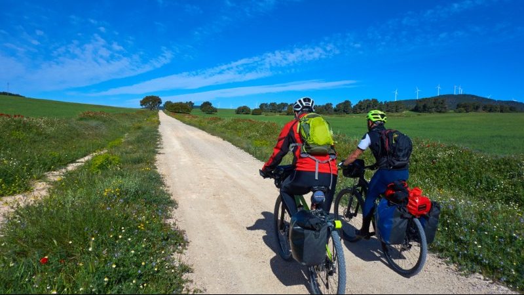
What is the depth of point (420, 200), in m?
3.277
